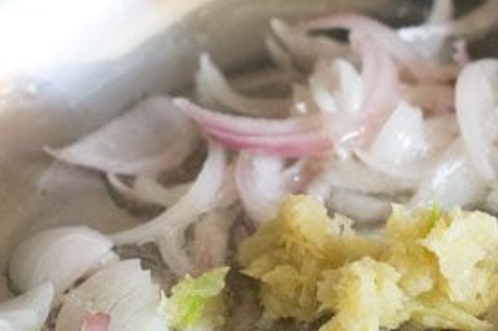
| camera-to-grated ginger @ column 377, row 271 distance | 0.401m |
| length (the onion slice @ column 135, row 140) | 0.030m |
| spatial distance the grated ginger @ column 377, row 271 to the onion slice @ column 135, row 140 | 0.081m |
